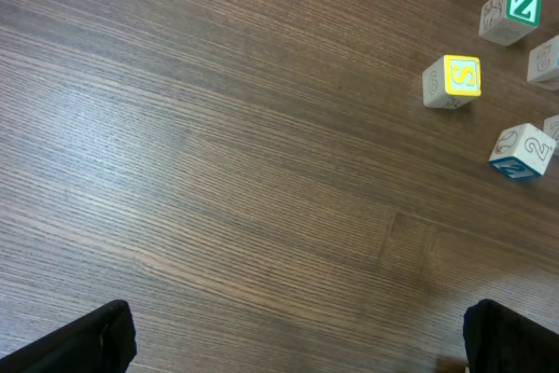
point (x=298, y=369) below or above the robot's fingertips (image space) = below
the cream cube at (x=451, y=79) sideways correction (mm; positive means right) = 106
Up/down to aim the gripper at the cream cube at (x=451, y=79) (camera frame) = up
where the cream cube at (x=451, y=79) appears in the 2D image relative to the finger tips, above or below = above
